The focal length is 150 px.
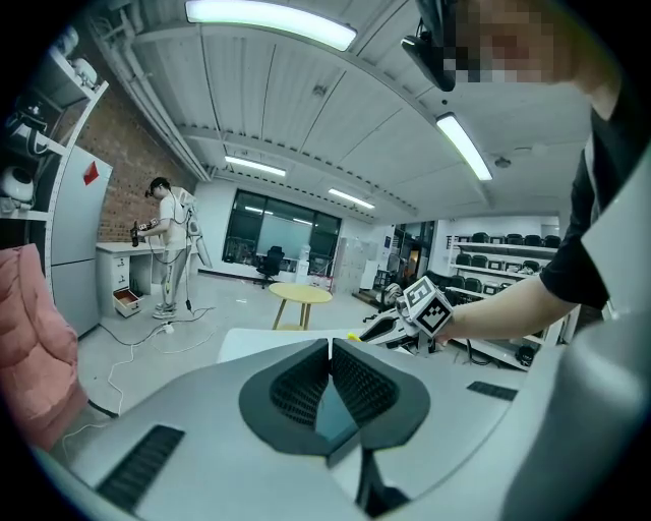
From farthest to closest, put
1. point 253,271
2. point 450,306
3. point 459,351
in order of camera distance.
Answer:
point 253,271 → point 459,351 → point 450,306

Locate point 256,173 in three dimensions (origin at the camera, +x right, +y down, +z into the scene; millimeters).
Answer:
(-1965, -2480, 3643)

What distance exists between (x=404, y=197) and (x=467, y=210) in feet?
5.017

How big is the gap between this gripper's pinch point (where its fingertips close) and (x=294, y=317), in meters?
2.727

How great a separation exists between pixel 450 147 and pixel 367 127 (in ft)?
3.886

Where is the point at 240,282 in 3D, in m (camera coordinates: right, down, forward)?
(-2.420, 0.512, 3.884)

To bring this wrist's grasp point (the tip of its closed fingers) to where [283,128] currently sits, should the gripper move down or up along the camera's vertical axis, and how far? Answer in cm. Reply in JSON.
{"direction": "up", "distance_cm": 220.0}

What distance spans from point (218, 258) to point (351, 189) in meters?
4.197

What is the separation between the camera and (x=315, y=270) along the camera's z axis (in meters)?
5.238

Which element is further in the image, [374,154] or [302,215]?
[302,215]

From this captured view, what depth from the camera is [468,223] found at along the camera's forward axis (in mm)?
4907

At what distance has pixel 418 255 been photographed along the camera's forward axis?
5.494 metres

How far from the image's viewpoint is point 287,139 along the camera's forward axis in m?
2.202

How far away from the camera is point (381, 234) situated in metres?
5.545

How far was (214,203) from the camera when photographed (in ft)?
11.984

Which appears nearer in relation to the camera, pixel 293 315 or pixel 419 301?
pixel 419 301

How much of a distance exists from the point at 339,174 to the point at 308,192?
1.846 metres

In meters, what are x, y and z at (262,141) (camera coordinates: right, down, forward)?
(-1.192, -2.218, 2.242)

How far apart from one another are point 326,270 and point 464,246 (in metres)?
4.053

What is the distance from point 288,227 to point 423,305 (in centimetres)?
494.0

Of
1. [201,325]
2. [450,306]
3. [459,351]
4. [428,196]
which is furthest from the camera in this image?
[428,196]

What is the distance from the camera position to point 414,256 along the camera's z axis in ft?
18.222

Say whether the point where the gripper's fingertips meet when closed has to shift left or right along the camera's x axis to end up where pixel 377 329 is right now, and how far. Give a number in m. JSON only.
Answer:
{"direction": "right", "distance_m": 0.107}

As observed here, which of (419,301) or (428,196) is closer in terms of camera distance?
(419,301)

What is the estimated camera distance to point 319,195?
181.84 inches

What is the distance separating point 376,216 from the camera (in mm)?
5212

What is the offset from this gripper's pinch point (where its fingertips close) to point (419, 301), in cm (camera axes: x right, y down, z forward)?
(15.8, 1.6, 14.3)
